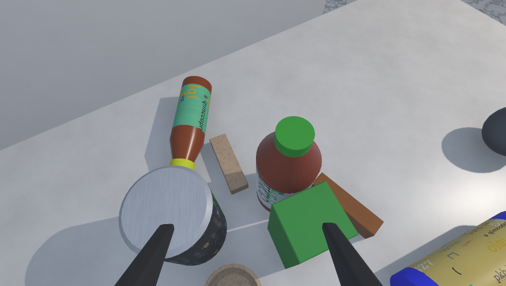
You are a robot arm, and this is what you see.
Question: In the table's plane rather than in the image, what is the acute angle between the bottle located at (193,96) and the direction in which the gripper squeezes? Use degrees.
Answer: 88

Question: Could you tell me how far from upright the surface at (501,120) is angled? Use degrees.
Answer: 26

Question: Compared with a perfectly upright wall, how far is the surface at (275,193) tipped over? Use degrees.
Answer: 0

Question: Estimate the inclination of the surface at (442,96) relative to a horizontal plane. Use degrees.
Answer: 0

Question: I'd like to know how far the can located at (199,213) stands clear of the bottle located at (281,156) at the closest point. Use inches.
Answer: 1.8

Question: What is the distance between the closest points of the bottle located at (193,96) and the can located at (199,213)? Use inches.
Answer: 1.0

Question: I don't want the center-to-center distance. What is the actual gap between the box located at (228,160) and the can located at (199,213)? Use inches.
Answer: 0.9

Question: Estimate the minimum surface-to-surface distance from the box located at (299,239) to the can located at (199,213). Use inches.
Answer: 1.8

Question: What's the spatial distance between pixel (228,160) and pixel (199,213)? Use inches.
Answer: 5.1

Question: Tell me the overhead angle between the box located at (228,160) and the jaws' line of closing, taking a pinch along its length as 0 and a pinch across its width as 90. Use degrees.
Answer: 67

